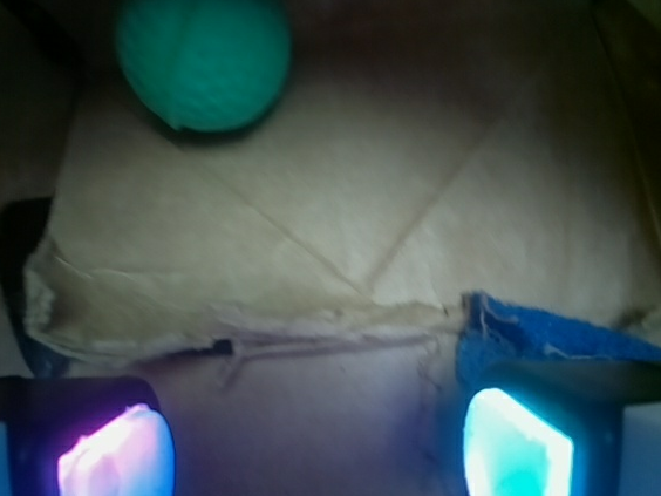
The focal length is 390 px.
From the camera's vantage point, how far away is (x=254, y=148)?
10.5 cm

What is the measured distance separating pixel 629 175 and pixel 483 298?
5.1cm

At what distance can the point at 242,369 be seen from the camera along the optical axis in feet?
0.31

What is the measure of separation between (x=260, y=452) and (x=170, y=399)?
2.6 cm

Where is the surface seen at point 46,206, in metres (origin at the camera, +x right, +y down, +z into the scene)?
(-0.079, -0.012, 0.100)

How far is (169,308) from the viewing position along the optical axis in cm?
9.0

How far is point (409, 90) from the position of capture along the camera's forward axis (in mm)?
107

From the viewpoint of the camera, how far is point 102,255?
0.320ft

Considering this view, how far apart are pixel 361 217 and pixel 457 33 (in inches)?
2.37

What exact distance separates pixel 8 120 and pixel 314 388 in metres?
0.11

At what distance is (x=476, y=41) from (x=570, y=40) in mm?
27

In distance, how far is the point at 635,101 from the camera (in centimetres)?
10.3

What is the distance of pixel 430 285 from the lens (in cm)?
9.6

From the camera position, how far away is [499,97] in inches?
4.15

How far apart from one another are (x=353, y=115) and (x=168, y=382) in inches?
3.36

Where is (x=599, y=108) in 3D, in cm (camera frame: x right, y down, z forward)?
(7.2, -3.7, 10.3)

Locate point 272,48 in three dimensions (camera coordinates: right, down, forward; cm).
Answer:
(-1.4, -4.8, 9.2)

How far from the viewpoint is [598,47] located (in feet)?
0.35
